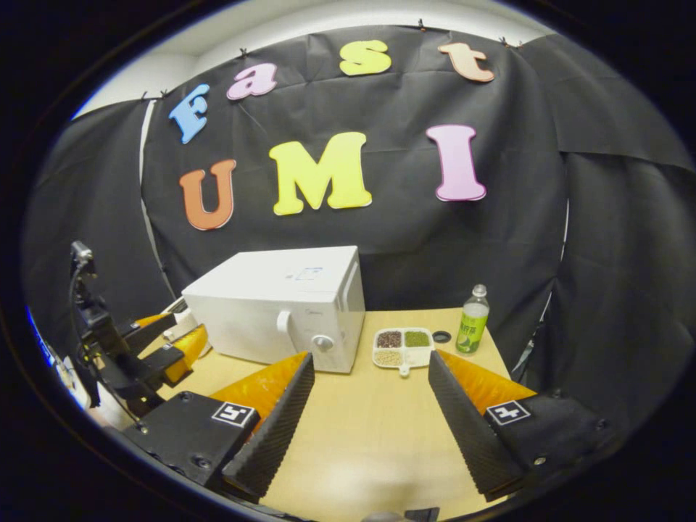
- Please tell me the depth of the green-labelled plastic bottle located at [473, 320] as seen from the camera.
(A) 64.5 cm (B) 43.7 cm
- (B)
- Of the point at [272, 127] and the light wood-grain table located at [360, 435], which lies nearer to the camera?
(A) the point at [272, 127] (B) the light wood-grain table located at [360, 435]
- (B)
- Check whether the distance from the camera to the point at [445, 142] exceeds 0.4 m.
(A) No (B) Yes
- (B)
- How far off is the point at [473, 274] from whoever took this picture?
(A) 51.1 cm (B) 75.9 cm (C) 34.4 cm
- (B)
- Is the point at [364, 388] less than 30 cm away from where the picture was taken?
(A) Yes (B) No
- (B)
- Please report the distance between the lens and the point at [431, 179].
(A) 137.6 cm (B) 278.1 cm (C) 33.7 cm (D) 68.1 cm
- (D)
